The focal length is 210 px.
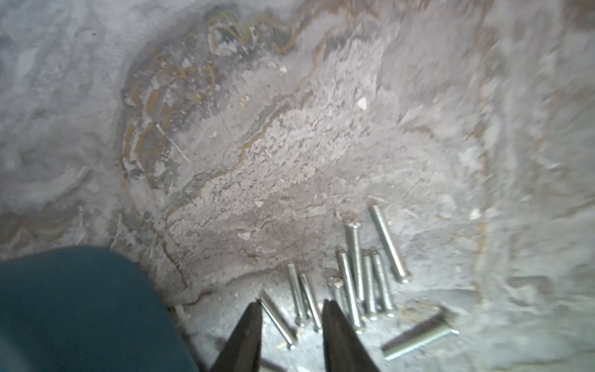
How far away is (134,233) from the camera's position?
0.116 metres

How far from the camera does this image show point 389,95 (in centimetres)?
10.7

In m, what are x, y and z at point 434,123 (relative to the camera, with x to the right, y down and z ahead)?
(0.074, -0.032, 0.107)

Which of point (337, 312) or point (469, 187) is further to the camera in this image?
point (469, 187)

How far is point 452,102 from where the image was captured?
0.106 metres

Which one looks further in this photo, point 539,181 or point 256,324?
point 539,181

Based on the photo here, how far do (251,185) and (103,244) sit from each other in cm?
8.9

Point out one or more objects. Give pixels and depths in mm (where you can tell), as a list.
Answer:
- tabletop [289,129]: 109 mm
- storage box [80,306]

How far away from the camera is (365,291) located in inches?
4.53

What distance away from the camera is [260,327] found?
0.088 metres

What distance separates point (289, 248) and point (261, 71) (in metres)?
0.089

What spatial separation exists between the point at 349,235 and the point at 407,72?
3.30 inches

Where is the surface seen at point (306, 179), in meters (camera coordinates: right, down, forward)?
(0.007, -0.005, 0.111)

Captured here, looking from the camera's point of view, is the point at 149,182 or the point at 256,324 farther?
the point at 149,182

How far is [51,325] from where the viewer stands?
72mm

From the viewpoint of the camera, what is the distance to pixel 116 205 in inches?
4.52

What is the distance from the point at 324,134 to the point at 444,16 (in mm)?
79

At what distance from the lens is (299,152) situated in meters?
0.110
